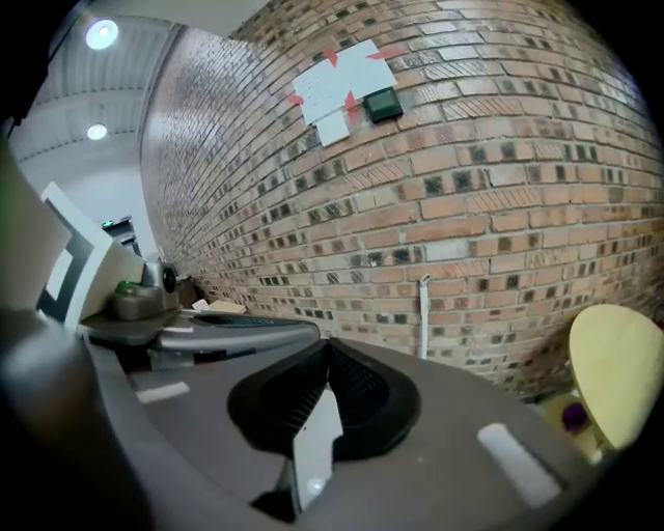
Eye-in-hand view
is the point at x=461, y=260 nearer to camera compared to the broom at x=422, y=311 Yes.
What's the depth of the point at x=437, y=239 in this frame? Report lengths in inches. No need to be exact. 15 in.
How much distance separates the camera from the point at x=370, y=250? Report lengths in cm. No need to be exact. 49 cm.
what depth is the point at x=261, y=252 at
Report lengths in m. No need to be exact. 0.73 m.
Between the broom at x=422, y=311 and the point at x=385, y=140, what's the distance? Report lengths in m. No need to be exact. 0.52 m.
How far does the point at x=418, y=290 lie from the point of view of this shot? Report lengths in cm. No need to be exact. 46 cm.
